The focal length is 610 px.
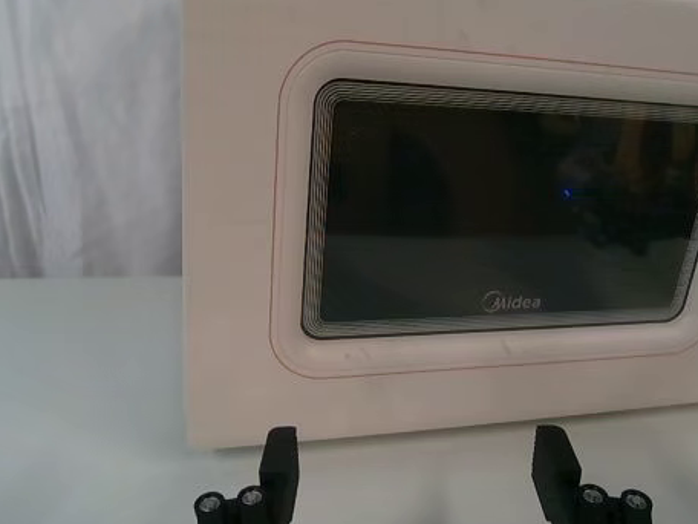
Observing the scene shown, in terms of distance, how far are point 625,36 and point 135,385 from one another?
13.06 inches

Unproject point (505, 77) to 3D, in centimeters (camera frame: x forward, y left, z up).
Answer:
(26.3, -7.0, 8.2)

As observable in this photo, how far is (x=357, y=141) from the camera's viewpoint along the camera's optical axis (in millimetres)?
266

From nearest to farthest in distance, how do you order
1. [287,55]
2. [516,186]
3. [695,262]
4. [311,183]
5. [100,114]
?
1. [287,55]
2. [311,183]
3. [516,186]
4. [695,262]
5. [100,114]

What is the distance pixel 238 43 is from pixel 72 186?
0.384 meters

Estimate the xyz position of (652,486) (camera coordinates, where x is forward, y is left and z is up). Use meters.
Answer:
(0.319, -0.162, -0.120)

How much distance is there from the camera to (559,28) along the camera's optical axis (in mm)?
258

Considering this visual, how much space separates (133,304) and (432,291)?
27.0cm

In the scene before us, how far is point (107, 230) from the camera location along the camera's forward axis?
1.905 ft

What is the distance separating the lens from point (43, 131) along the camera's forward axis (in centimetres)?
53.6

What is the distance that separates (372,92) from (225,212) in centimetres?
8.1

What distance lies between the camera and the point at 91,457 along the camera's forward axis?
0.318m

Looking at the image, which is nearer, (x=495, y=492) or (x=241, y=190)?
(x=241, y=190)

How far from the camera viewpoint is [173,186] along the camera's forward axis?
57.8 centimetres

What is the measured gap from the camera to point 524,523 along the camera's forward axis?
29.1 centimetres

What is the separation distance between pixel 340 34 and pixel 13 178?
0.422 meters

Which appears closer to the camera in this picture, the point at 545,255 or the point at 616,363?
the point at 545,255

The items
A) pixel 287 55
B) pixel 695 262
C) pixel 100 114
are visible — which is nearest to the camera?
pixel 287 55

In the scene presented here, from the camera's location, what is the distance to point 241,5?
0.750 ft

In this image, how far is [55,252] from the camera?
577mm

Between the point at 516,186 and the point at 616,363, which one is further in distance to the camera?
the point at 616,363

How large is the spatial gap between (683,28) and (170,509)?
32.8 cm

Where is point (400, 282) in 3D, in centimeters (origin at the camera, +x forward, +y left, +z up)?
(30.2, -2.6, -1.0)
